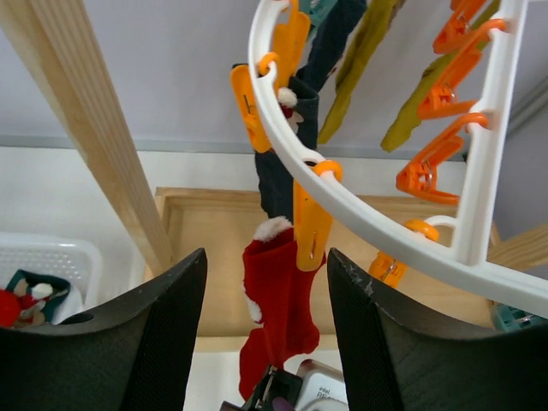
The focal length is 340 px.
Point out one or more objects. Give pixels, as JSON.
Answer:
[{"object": "hanger", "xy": [364, 215]}]

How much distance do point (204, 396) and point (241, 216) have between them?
0.27 metres

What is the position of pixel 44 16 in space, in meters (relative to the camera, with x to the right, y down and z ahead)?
(-0.094, -0.078, 0.135)

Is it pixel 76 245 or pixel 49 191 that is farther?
pixel 49 191

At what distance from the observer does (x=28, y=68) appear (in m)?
0.15

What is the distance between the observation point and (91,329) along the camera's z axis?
6.4 cm

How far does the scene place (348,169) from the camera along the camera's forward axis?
657mm

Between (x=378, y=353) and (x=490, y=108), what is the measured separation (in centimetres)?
12.8

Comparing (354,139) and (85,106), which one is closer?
(85,106)

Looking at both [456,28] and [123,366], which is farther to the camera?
[456,28]

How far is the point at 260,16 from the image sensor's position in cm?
17.4

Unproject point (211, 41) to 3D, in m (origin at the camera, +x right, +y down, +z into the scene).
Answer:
(-0.085, -0.226, 0.450)

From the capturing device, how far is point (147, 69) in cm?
48.5

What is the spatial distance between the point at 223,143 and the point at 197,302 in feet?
1.78

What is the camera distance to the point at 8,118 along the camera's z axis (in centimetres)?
55.5

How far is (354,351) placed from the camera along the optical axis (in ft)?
0.33

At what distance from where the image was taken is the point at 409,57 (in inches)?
19.42

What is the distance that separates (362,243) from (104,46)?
49.2cm
